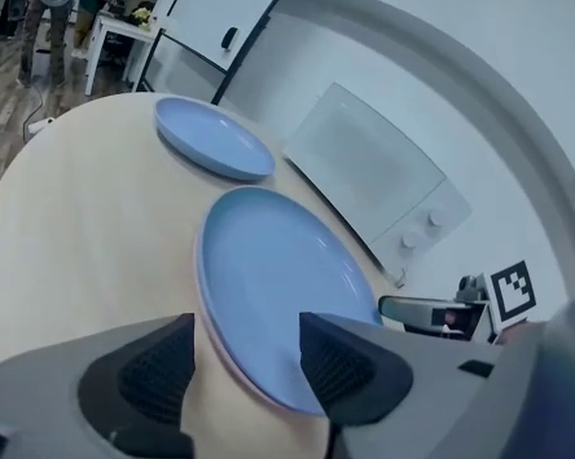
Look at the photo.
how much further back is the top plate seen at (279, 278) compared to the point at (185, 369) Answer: 85 millimeters
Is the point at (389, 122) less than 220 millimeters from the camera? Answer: no
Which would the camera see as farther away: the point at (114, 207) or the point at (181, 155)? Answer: the point at (181, 155)
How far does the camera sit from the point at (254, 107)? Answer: 1048 millimeters
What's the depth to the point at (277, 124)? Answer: 997 millimeters
